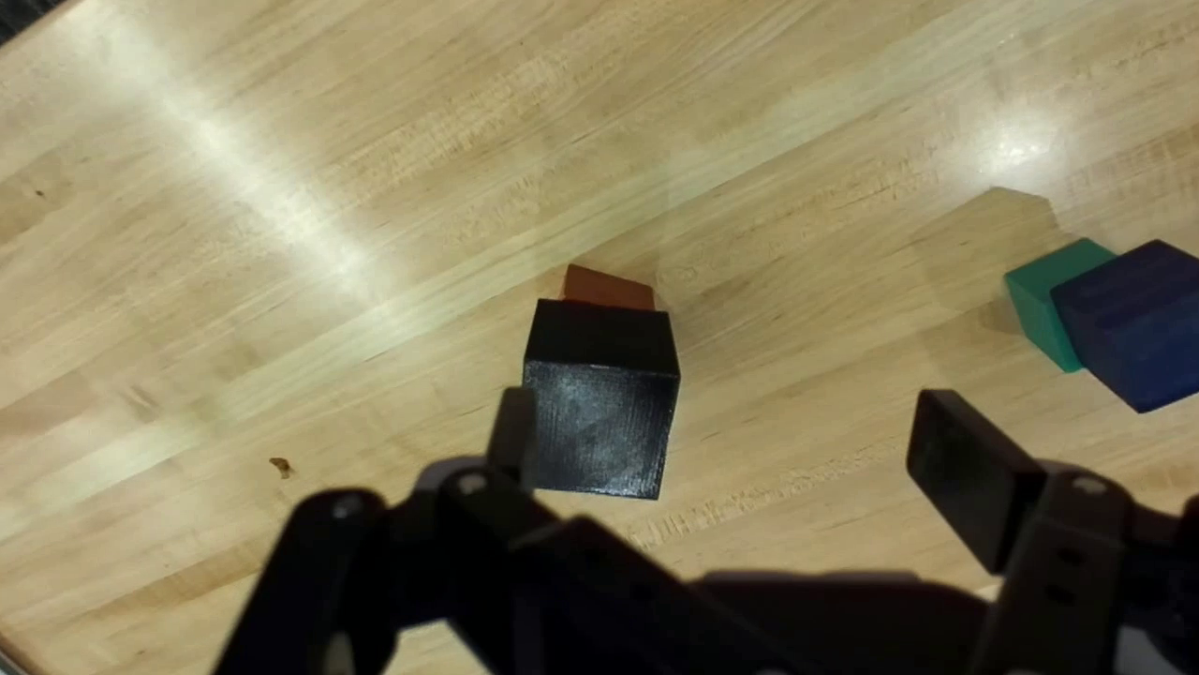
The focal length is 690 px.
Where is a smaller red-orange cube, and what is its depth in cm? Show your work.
Pixel: (609, 286)
Edges: (564, 281), (656, 299)
Span in pixels = sqrt((656 - 564)^2 + (299 - 281)^2) = 94 px
Real span ≈ 5.3 cm
Depth = focal length * real span / span in pixels = 690 * 5.3 / 94 = 38.9 cm
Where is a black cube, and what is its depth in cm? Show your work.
Pixel: (600, 423)
Edges: (590, 491), (608, 306)
Span in pixels = sqrt((608 - 590)^2 + (491 - 306)^2) = 186 px
Real span ≈ 8.8 cm
Depth = focal length * real span / span in pixels = 690 * 8.8 / 186 = 32.6 cm
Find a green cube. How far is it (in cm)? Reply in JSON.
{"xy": [1040, 295], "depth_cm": 35.3}
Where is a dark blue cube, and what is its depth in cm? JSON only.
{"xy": [1138, 324], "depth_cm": 29.7}
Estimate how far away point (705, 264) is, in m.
0.390
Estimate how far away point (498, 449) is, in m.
0.127
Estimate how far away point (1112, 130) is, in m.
0.352
